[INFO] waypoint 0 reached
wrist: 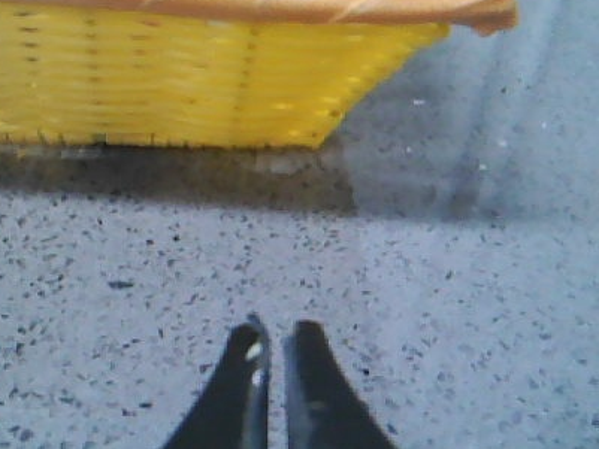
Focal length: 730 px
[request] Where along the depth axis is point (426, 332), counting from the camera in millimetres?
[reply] 189 millimeters
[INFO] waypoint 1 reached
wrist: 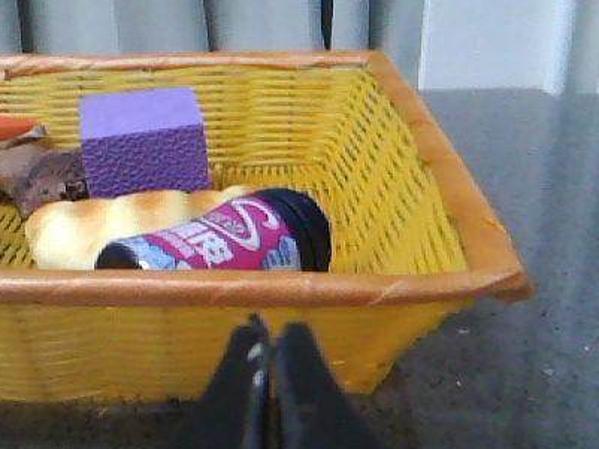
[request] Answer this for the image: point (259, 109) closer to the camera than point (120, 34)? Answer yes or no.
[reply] Yes
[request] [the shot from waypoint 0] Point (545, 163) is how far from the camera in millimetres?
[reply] 255 millimeters
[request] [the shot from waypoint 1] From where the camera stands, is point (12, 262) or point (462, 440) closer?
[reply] Point (462, 440)
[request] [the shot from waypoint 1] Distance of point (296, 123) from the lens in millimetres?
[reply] 446 millimeters
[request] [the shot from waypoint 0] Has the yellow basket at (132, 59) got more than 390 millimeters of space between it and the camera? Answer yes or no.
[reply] No
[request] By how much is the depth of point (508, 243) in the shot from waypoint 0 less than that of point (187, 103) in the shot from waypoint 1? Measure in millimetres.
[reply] 149 millimeters
